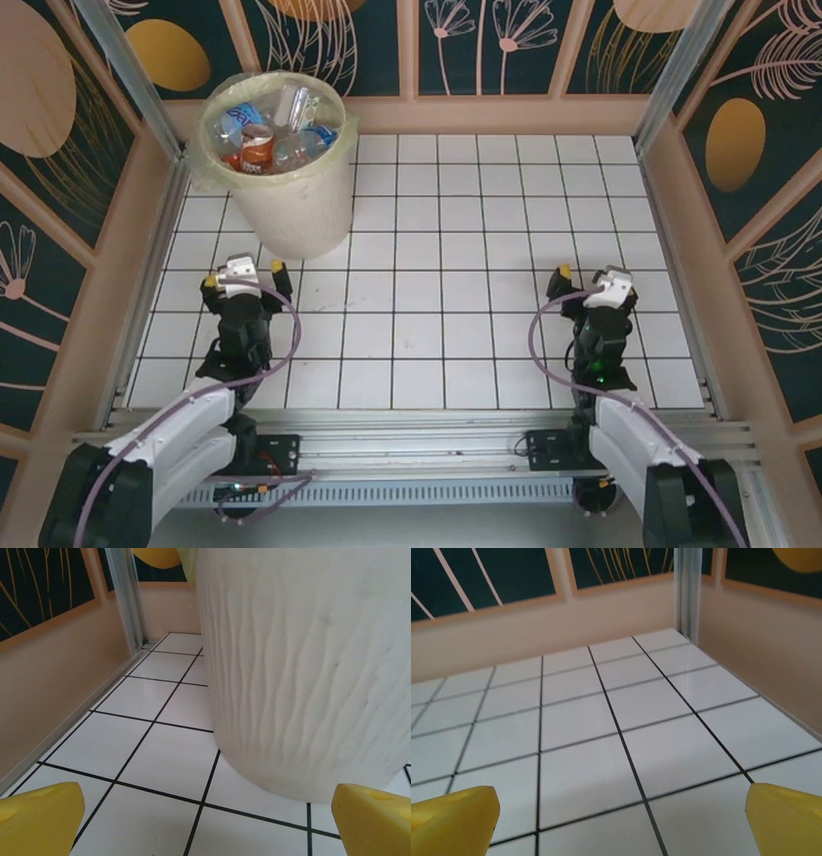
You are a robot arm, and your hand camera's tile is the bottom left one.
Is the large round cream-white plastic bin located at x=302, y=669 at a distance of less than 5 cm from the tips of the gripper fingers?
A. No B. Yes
A.
